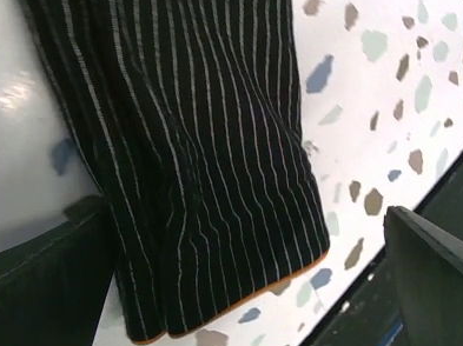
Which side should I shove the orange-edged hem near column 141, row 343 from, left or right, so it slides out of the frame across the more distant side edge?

left

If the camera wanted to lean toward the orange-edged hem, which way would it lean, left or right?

left

